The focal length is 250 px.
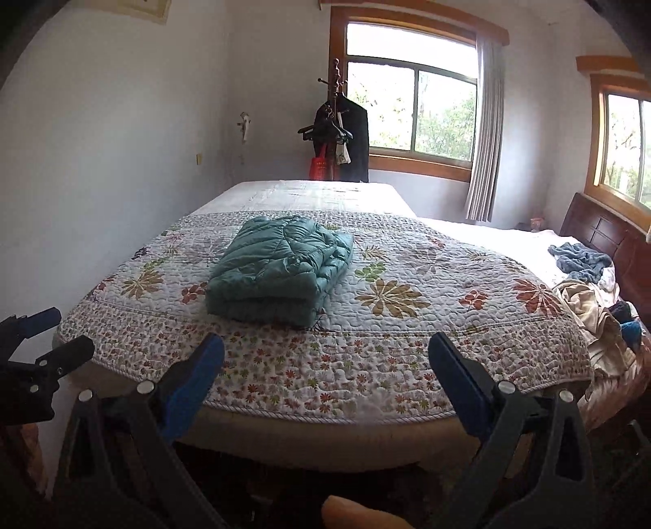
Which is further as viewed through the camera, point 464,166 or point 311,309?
point 464,166

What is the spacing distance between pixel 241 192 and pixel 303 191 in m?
0.347

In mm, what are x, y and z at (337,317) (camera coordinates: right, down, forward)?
(21, 91, 433)

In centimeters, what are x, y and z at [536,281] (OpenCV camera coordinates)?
(56.8, 4.2, 49.6)

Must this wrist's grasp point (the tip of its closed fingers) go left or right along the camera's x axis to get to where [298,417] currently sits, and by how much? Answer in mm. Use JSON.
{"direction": "left", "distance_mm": 36}

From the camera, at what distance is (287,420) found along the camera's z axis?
0.271 metres

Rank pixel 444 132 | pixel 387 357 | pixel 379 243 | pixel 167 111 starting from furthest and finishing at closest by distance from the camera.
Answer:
1. pixel 444 132
2. pixel 167 111
3. pixel 379 243
4. pixel 387 357

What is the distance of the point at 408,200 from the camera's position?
2.301 metres

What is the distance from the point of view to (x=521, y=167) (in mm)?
1908

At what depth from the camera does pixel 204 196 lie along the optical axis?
1.847 m

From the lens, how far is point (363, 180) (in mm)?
1995

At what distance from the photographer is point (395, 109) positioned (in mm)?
1971

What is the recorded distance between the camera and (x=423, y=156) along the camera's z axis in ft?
7.086

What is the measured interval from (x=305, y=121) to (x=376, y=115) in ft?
2.224

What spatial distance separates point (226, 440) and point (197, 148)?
1.957 m

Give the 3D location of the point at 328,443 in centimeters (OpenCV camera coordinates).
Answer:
(0.3, 22.4, 25.8)

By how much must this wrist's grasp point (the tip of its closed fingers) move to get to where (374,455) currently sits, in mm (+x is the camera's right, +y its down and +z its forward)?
(63, 212, 126)

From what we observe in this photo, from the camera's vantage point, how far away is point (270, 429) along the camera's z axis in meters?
0.266

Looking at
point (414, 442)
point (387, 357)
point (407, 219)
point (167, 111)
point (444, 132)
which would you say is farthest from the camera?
point (444, 132)

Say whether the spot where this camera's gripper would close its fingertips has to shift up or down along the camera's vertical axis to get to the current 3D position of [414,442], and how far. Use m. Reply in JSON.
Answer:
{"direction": "down", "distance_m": 0.194}

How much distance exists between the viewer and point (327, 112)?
5.722ft

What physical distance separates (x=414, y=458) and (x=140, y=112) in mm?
1728

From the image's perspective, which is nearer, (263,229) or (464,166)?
(263,229)

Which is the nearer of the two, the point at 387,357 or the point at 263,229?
the point at 387,357

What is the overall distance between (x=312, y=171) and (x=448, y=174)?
134.6 cm

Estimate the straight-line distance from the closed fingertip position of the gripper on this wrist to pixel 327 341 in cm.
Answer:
26.9

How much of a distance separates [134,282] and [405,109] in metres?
2.463
